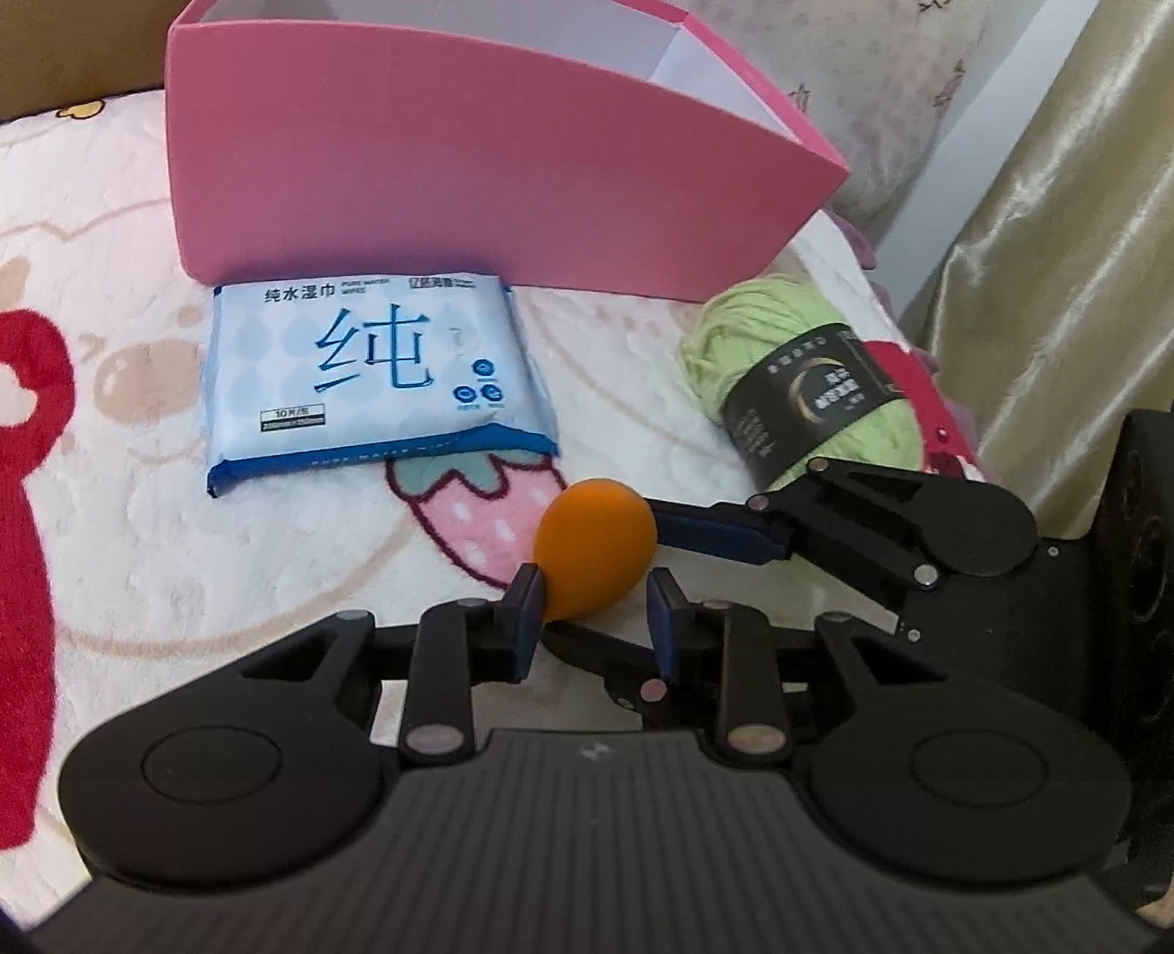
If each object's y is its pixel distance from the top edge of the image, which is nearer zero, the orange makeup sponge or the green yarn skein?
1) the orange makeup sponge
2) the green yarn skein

2) the green yarn skein

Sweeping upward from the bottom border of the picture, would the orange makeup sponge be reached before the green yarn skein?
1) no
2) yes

2) yes

